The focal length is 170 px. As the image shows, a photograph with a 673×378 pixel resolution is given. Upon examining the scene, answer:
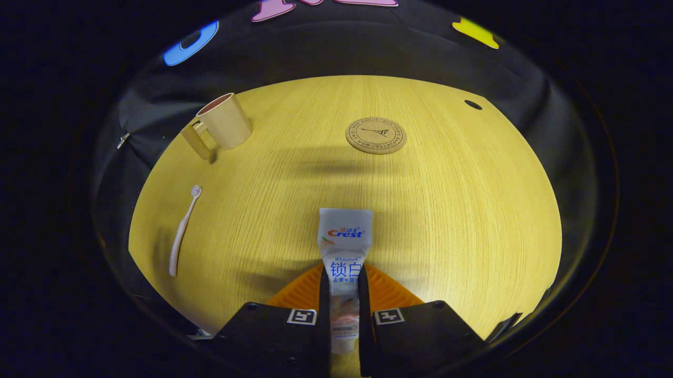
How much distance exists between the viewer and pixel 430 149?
215 mm

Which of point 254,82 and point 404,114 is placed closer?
point 404,114

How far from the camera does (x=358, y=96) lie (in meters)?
0.308

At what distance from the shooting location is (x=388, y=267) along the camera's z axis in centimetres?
14.7

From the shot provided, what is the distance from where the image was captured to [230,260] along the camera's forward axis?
16.2 cm

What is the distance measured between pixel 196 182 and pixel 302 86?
1.266 feet

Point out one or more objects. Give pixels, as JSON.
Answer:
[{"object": "toothpaste", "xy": [344, 247]}]

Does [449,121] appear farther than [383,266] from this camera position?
Yes

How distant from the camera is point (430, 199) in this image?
0.178 meters

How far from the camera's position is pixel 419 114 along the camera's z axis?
0.858 ft

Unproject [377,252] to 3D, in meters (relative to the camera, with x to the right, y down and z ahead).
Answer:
(0.040, 0.067, 0.157)

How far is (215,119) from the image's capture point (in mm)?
196

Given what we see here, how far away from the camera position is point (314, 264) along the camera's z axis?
15.6 cm

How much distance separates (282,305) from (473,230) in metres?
0.213

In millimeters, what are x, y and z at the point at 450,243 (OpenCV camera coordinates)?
(125, 63, 148)

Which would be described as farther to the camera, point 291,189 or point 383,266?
point 291,189

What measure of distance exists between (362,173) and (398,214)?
72 millimetres
